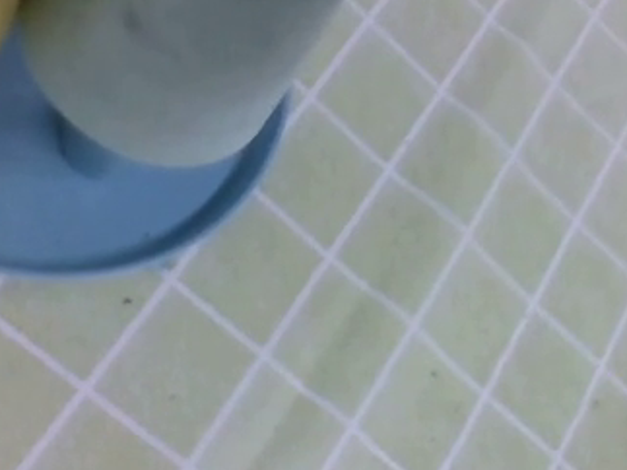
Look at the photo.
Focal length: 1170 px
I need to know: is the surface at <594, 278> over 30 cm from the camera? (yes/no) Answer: Yes.
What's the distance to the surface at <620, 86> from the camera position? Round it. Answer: 52 cm.
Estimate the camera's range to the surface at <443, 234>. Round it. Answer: 45 cm.
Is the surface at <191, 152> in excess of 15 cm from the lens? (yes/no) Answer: Yes.
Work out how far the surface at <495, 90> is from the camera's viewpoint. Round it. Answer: 49 cm.
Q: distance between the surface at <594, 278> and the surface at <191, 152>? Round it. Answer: 23 cm.
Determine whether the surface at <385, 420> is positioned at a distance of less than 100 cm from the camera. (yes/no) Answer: Yes.
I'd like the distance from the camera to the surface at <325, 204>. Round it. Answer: 43 cm.
